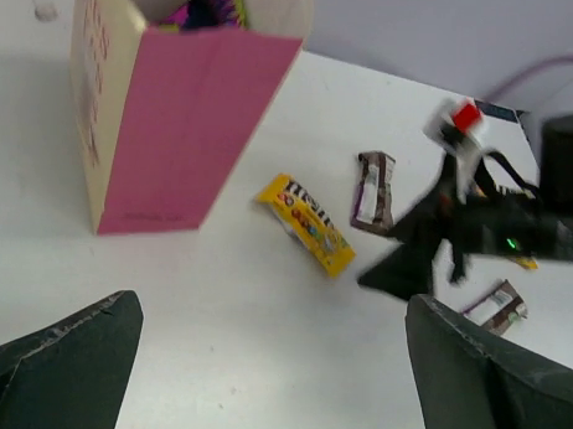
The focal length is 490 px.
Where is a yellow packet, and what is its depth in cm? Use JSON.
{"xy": [302, 216], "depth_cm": 57.2}
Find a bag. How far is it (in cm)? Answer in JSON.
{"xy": [171, 104], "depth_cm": 33.6}
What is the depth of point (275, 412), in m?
0.48
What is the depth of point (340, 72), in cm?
75.6
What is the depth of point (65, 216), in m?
0.47
